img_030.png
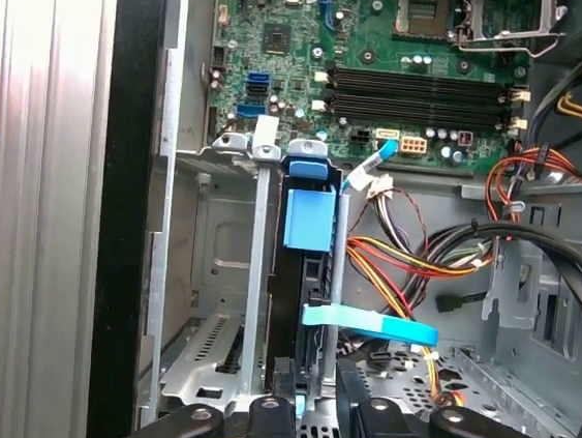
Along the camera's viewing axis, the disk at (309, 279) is 7 inches out.
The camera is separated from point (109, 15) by 13 inches.
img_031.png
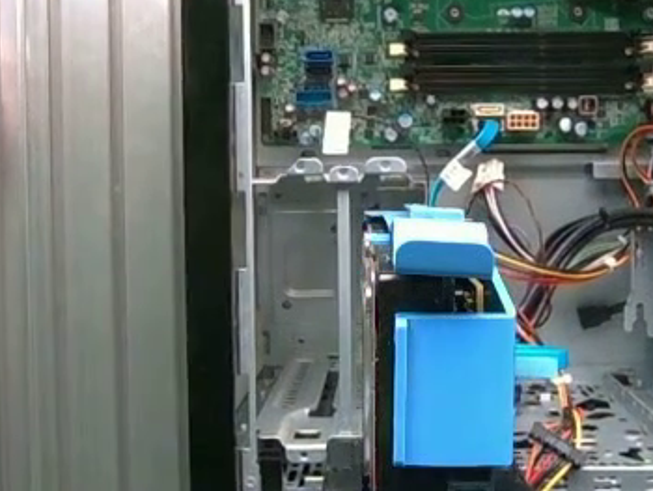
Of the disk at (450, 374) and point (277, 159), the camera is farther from point (277, 159).
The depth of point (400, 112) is 17 inches.
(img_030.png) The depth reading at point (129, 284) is 7 inches.
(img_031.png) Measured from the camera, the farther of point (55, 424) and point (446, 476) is point (55, 424).
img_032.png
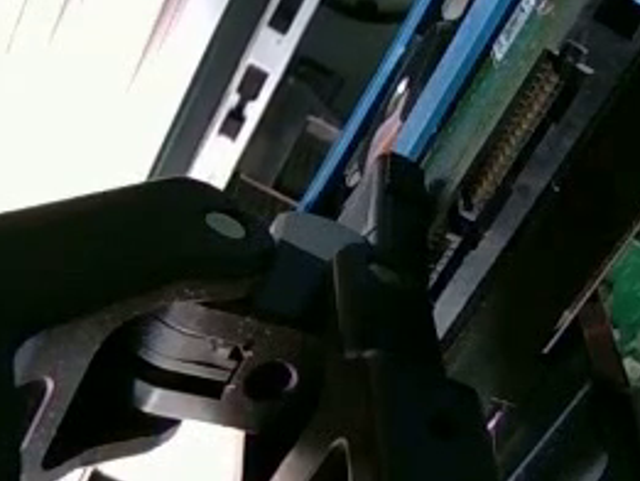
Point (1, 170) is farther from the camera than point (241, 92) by 8 inches.
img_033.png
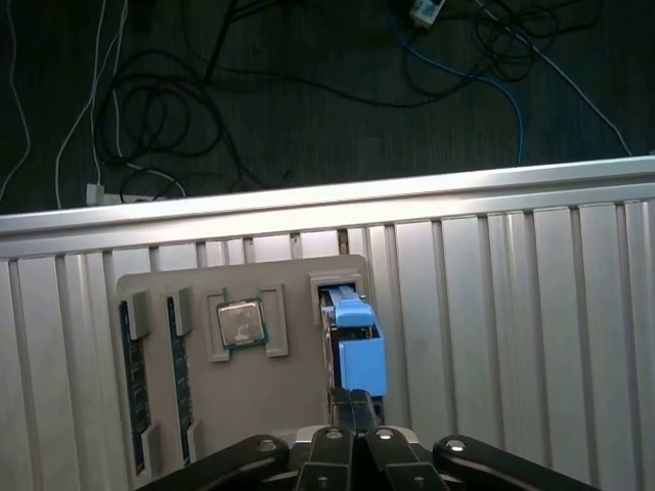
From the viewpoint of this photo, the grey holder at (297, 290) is 13 inches away.
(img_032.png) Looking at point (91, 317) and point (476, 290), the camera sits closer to point (91, 317).
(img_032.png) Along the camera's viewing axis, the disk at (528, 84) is 5 inches out.
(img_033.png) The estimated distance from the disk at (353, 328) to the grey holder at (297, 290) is 6 inches.
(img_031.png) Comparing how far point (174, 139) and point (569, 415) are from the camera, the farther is point (174, 139).
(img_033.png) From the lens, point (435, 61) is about 46 inches away.
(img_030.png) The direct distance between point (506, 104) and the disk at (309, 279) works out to 9 inches.
